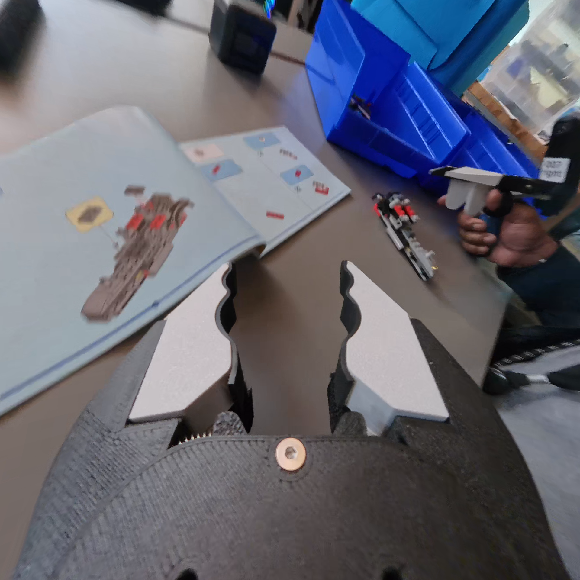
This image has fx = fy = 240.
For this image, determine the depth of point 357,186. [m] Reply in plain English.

The depth of point 357,186 is 0.346 m.

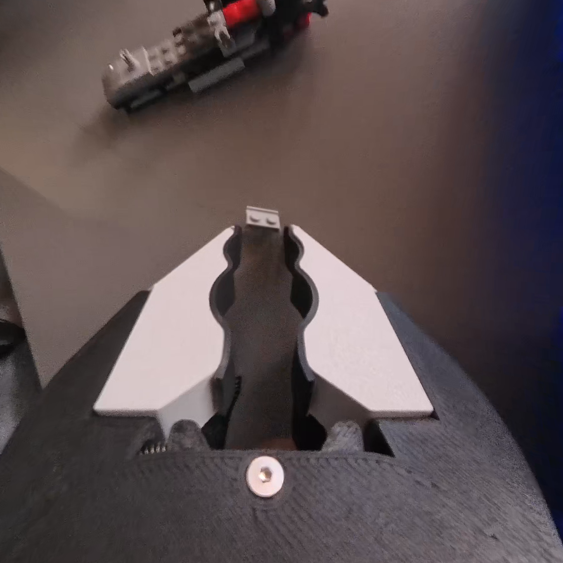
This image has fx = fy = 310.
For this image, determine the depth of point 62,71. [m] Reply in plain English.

The depth of point 62,71 is 0.195 m.

